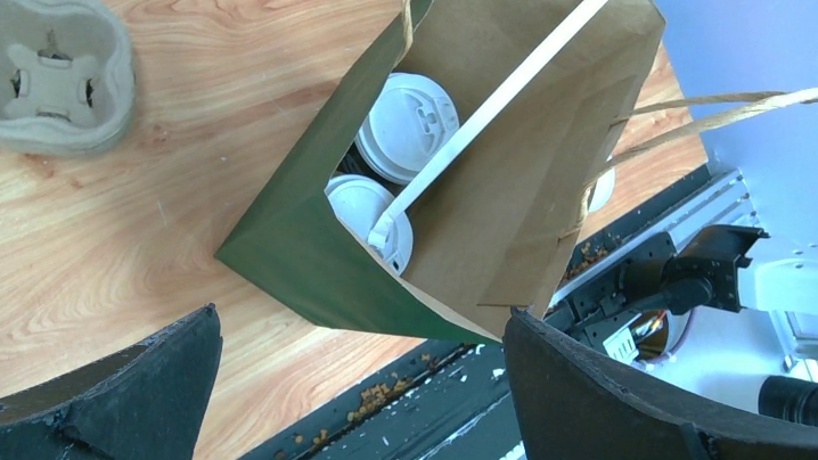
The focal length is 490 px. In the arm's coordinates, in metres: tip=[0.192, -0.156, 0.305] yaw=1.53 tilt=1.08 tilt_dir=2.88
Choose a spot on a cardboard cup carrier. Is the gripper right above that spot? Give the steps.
Cardboard cup carrier: at (0, 67)
Where the gripper would land: (228, 326)
Gap right in the picture ≈ -0.168 m
Gap up in the picture ≈ 0.169 m
Picture right, in the arm's axes = (cos(yaw), sin(yaw)) = (cos(1.53), sin(1.53)) = (0.041, 0.999)
Picture up, in the arm's axes = (-sin(yaw), cos(yaw)) = (-0.999, 0.041)
Move = gap right · picture right + gap up · picture up = -0.168 · (0.041, 0.999) + 0.169 · (-0.999, 0.041) = (-0.176, -0.161) m
Goal = tip + move = (0.192, -0.156) + (-0.176, -0.161) = (0.016, -0.317) m
Length of the move = √((-0.176)² + (-0.161)²) = 0.239 m
Lined up (within 0.02 m)? 0.239 ≥ 0.02, so no
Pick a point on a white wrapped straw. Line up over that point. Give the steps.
White wrapped straw: at (501, 96)
Where the gripper would land: (228, 326)
Gap right in the picture ≈ 0.123 m
Gap up in the picture ≈ 0.137 m
Picture right, in the arm's axes = (cos(yaw), sin(yaw)) = (cos(1.53), sin(1.53)) = (0.041, 0.999)
Picture up, in the arm's axes = (-sin(yaw), cos(yaw)) = (-0.999, 0.041)
Move = gap right · picture right + gap up · picture up = 0.123 · (0.041, 0.999) + 0.137 · (-0.999, 0.041) = (-0.132, 0.128) m
Goal = tip + move = (0.192, -0.156) + (-0.132, 0.128) = (0.060, -0.028) m
Length of the move = √((-0.132)² + 0.128²) = 0.184 m
Lined up before moving (within 0.02 m)? 0.184 ≥ 0.02, so no
